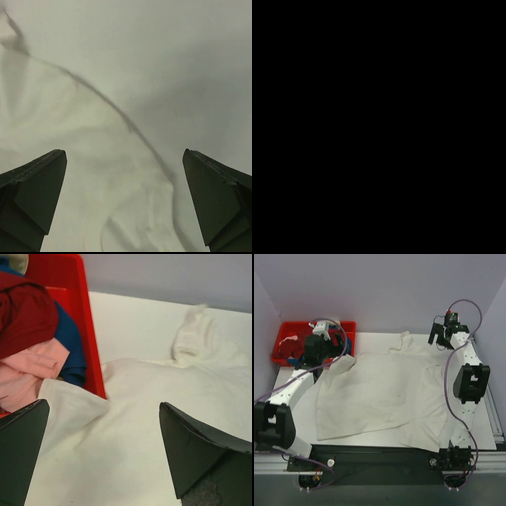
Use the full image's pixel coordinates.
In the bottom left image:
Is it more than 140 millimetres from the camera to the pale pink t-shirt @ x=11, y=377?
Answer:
Yep
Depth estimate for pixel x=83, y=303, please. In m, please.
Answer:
0.33 metres
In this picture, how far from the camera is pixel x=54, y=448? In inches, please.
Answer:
12 inches
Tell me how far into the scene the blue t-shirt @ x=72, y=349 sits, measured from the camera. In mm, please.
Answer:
314 millimetres
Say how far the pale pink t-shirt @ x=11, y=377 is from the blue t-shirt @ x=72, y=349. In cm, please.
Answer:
10 centimetres
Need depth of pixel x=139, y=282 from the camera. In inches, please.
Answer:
18 inches
